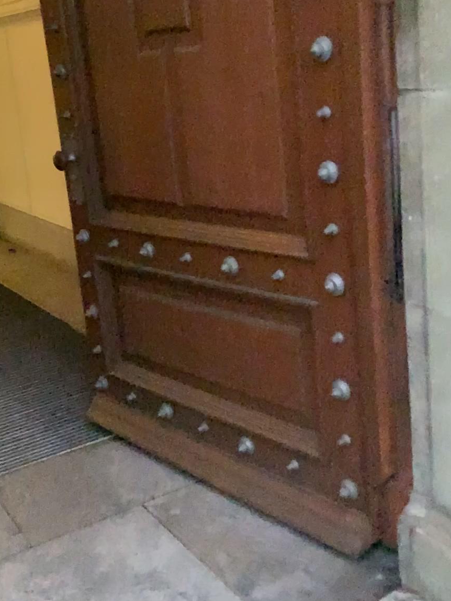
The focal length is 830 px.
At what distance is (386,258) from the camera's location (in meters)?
2.04

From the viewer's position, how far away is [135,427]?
120 inches

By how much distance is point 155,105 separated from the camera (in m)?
2.57

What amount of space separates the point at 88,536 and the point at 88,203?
1.15 m

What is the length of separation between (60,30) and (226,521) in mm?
1733

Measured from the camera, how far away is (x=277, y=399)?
252cm

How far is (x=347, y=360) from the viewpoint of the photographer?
2.24 m

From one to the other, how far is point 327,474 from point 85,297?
1229 millimetres

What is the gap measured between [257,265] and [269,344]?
0.24 metres

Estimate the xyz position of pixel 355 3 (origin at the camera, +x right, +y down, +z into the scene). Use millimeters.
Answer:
(305, -694, 1915)

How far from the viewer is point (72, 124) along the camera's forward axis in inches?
117

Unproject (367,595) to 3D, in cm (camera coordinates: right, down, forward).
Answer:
(35, 74, 219)

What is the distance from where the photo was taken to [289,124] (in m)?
2.16

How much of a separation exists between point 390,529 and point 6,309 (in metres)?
2.97

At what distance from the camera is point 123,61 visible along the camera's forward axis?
264 centimetres

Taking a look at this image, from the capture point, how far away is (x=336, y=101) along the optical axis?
204cm

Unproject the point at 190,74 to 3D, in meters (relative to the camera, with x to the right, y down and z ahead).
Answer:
(-0.10, -0.66, 2.40)
